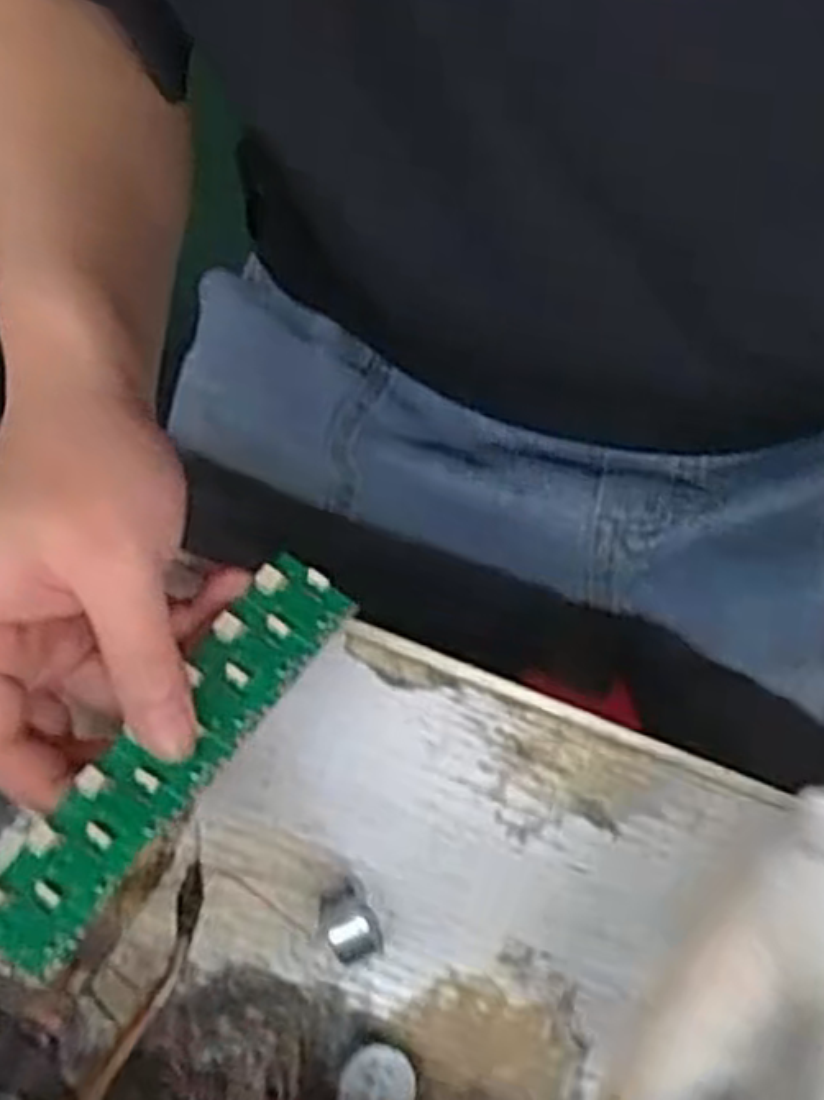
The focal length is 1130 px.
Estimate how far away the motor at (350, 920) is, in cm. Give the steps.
Endpoints: (330, 887), (366, 959)
True size ~ 2.5 cm
Size in pixels = sqrt((366 - 330)**2 + (959 - 887)**2) = 80 px
Depth = focal length * true size / size in pixels = 1130 * 2.5 / 80 = 35.3 cm
